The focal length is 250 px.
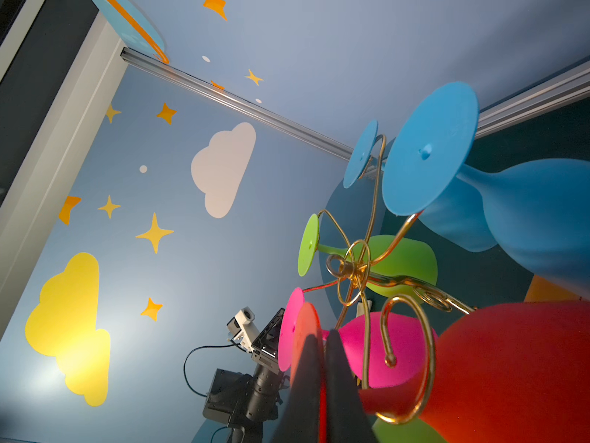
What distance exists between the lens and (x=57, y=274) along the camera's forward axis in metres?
0.770

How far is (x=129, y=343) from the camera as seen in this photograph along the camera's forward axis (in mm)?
802

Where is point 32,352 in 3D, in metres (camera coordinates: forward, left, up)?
(0.760, 0.708, -0.329)

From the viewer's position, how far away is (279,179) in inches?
34.91

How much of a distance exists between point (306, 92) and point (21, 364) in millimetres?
1027

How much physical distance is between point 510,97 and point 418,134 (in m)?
0.446

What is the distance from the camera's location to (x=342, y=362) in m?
0.078

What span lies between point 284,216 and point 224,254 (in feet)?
0.764

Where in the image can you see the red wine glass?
(554, 364)

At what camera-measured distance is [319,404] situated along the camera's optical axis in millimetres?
67

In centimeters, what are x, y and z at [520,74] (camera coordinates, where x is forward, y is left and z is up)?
(36.6, -37.1, 22.5)

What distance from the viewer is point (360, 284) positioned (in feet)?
0.740

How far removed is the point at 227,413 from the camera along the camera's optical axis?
0.497 m

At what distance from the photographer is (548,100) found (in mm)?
335

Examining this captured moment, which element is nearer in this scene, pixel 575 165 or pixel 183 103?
pixel 575 165

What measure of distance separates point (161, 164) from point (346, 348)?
0.783 m

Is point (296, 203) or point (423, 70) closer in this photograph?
point (423, 70)

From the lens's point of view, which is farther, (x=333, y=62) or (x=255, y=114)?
(x=255, y=114)
